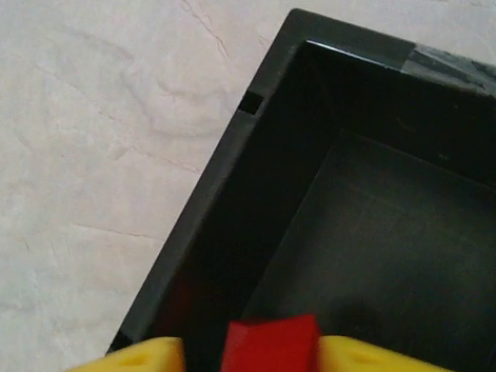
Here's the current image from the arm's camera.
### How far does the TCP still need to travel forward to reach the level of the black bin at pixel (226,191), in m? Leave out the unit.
0.06

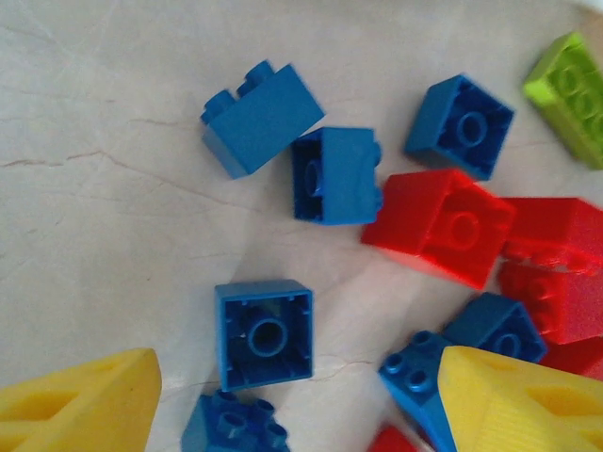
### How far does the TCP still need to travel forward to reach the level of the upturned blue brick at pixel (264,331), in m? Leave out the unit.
0.03

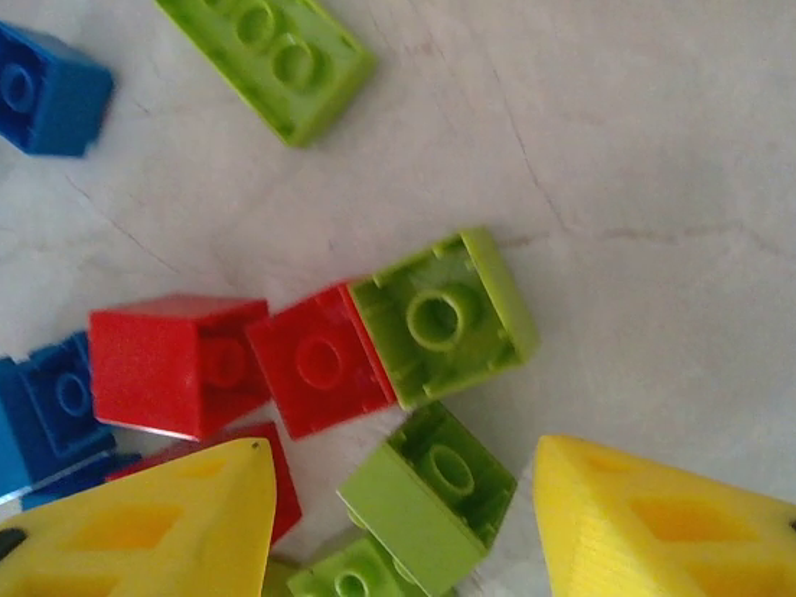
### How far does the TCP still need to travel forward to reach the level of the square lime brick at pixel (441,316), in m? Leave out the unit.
0.04

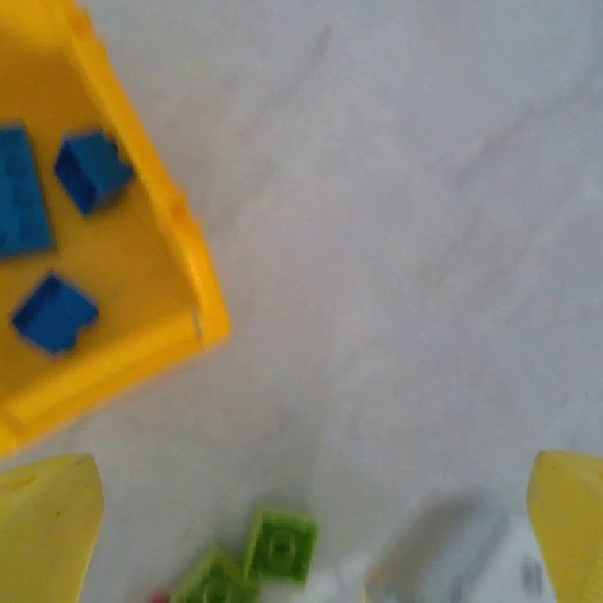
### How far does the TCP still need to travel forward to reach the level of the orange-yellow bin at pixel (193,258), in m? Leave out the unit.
0.13

